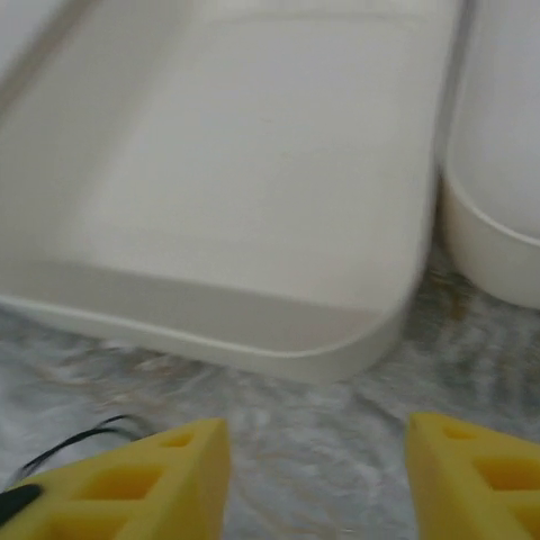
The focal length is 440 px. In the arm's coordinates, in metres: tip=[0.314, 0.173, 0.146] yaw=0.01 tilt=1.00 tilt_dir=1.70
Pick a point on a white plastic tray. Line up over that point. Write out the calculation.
White plastic tray: at (204, 188)
Going straight down, the gripper lands at: (365, 489)
Offset right in the image ≈ -0.099 m
Offset up in the image ≈ 0.194 m
Image right, in the arm's axes = (cos(yaw), sin(yaw)) = (cos(0.01), sin(0.01)) = (1.000, 0.010)
Image up, in the arm's axes = (-sin(yaw), cos(yaw)) = (-0.010, 1.000)
Move = offset right * image right + offset up * image up = -0.099 * (1.000, 0.010) + 0.194 * (-0.010, 1.000) = (-0.101, 0.193) m
Goal = tip + move = (0.314, 0.173) + (-0.101, 0.193) = (0.213, 0.366) m
Length of the move = sqrt((-0.101)^2 + 0.193^2) = 0.218 m
Lined up before moving (within 0.02 m)? 0.218 >= 0.02, so no
